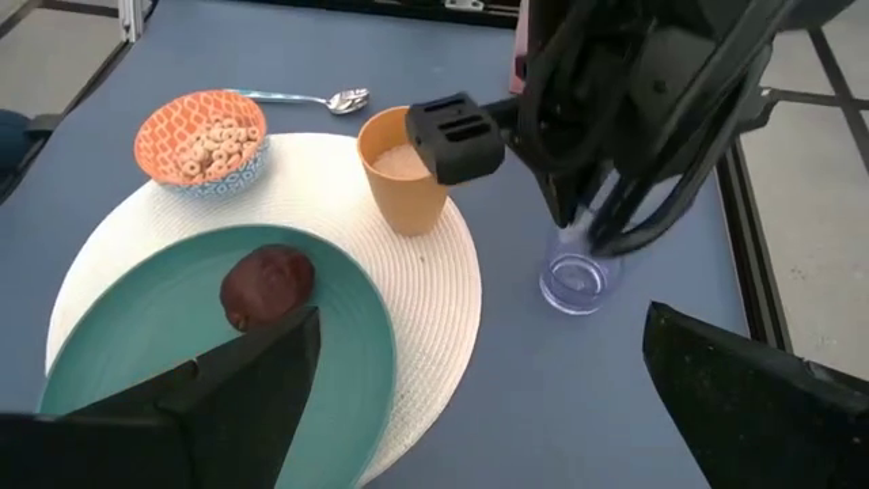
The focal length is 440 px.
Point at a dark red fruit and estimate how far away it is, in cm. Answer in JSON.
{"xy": [266, 287], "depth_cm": 31.7}
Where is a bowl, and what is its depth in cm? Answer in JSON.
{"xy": [182, 121], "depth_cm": 43.9}
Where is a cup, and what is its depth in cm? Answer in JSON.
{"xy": [409, 197], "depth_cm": 34.7}
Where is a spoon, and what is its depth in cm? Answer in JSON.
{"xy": [348, 101], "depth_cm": 50.7}
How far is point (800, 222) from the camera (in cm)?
146.3
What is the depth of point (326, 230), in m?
0.424
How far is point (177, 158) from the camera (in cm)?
42.8
